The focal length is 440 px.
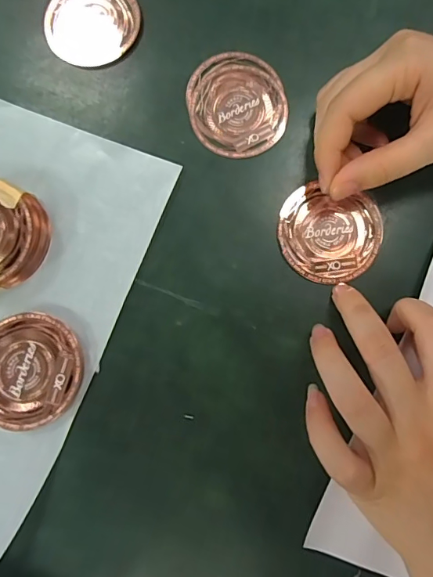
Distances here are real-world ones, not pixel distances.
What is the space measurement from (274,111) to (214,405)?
17.9 centimetres

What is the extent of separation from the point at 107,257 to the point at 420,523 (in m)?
0.212

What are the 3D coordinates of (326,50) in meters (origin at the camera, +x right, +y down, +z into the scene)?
(0.072, -0.156, 0.265)

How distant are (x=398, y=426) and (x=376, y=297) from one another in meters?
0.071

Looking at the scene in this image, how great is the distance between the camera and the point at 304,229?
25.7cm

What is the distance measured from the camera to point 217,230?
0.264 meters

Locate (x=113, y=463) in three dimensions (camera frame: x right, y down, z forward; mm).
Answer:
(-54, 93, 261)

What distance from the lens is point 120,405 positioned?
0.263 metres

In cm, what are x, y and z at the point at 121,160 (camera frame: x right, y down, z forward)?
(-5.8, -7.9, 27.1)

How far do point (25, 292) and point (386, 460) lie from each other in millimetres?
215

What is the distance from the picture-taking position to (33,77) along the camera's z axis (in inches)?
11.10

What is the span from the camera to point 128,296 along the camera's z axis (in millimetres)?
266

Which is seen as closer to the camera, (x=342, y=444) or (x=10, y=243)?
(x=342, y=444)

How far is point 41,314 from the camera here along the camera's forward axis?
265 mm

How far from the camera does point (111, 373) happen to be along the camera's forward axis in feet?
0.868

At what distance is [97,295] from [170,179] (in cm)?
8.0

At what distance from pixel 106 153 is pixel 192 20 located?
4.10 inches

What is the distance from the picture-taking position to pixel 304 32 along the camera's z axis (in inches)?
10.51

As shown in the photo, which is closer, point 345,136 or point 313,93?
point 345,136

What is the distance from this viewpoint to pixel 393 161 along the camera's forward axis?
0.693 ft

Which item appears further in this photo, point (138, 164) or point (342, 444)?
point (138, 164)
